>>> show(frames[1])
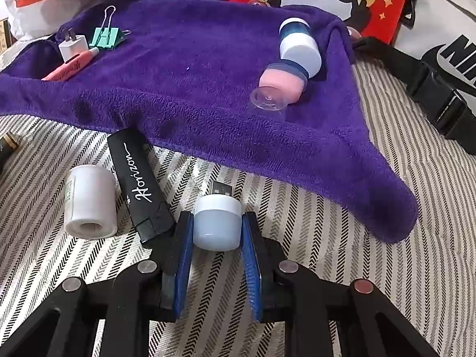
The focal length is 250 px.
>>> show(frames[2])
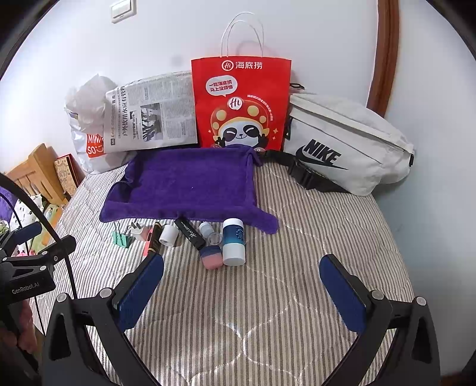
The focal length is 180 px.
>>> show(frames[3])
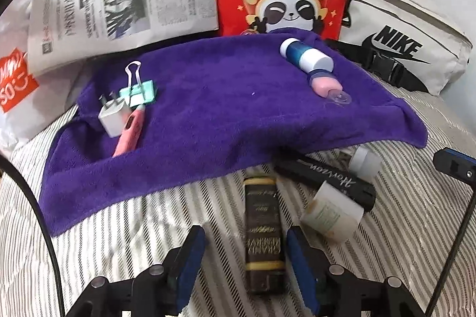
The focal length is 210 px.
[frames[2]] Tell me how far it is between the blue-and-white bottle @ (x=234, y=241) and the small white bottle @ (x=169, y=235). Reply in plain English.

The estimated distance from the small white bottle @ (x=169, y=235) to the blue-and-white bottle @ (x=234, y=241) is 117 mm.

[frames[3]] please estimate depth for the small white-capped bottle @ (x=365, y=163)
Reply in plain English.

The estimated depth of the small white-capped bottle @ (x=365, y=163) from the camera is 133 mm.

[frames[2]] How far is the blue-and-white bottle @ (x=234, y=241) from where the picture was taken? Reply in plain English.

The blue-and-white bottle @ (x=234, y=241) appears at a camera distance of 284 mm.

